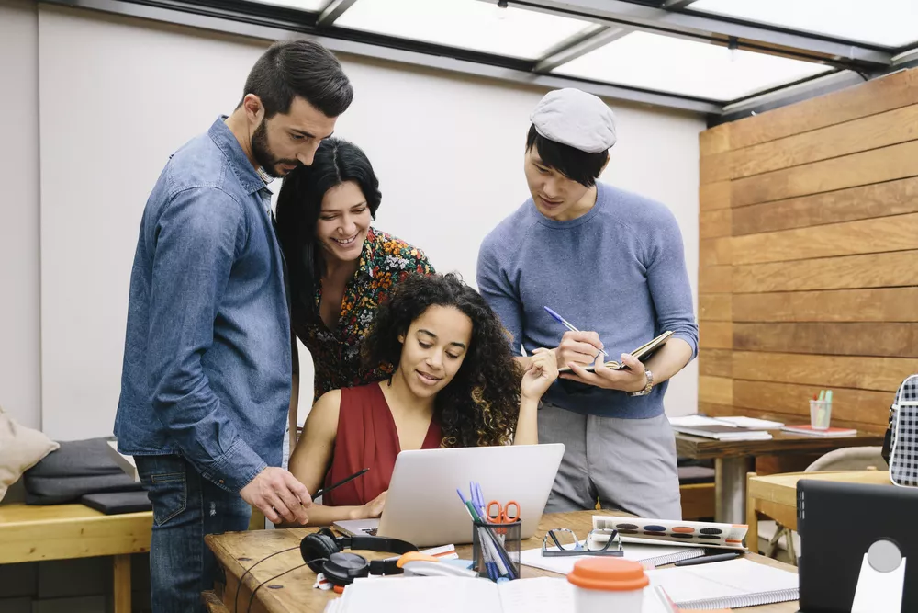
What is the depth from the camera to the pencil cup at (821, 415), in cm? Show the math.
Opposite edges: (820, 399), (820, 430)
Physical span across the view ≈ 12.6 cm
Span in pixels = 430 - 399 = 31 px
Focal length ≈ 840 px
Depth = focal length · physical span / span in pixels = 840 · 12.6 / 31 = 341.4 cm
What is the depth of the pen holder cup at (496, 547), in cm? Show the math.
Opposite edges: (496, 524), (496, 581)
Physical span across the view ≈ 8.4 cm
Span in pixels = 581 - 524 = 57 px
Depth = focal length · physical span / span in pixels = 840 · 8.4 / 57 = 123.8 cm
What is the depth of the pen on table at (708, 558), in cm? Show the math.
Opposite edges: (674, 563), (743, 554)
Physical span across the view ≈ 11.4 cm
Span in pixels = √((743 - 674)² + (563 - 554)²) = 70 px
Depth = focal length · physical span / span in pixels = 840 · 11.4 / 70 = 136.8 cm
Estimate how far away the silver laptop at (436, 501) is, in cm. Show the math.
Opposite edges: (385, 498), (551, 490)
Physical span across the view ≈ 27.9 cm
Span in pixels = √((551 - 385)² + (498 - 490)²) = 166 px
Depth = focal length · physical span / span in pixels = 840 · 27.9 / 166 = 141.2 cm
